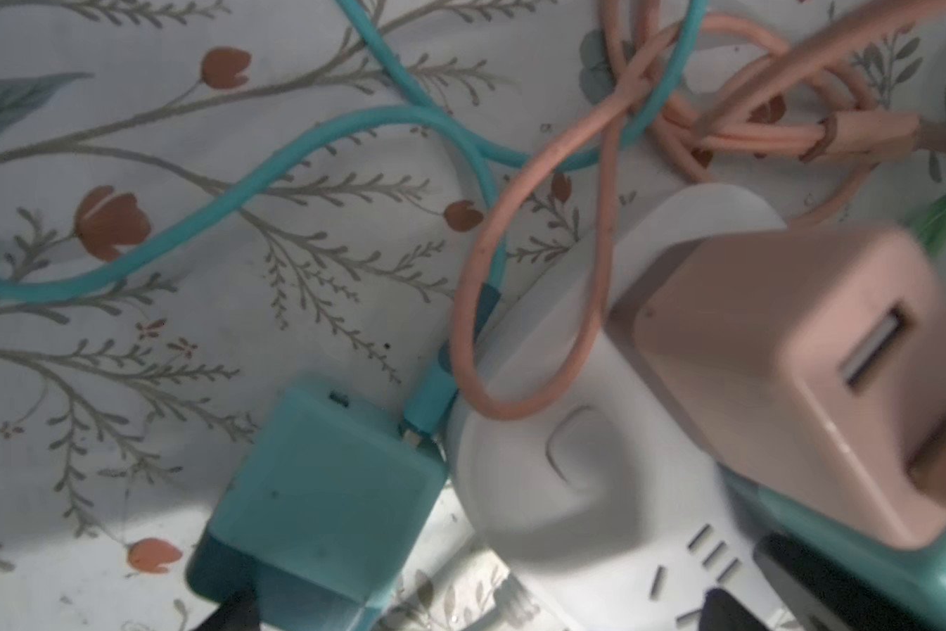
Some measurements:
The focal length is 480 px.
| the white rounded plastic socket block @ [596, 499] side-to-side offset (inches; count right as positive) | 1 |
| the teal cube-shaped plug @ [315, 525] left-right relation to gripper | left |
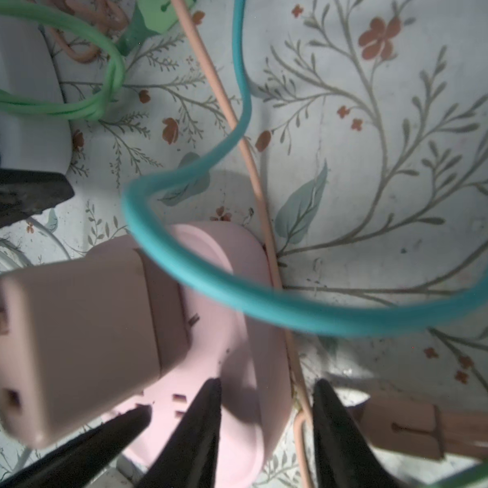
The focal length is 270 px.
| the teal plug @ [155, 17] side-to-side offset (inches; positive means right) | -2 |
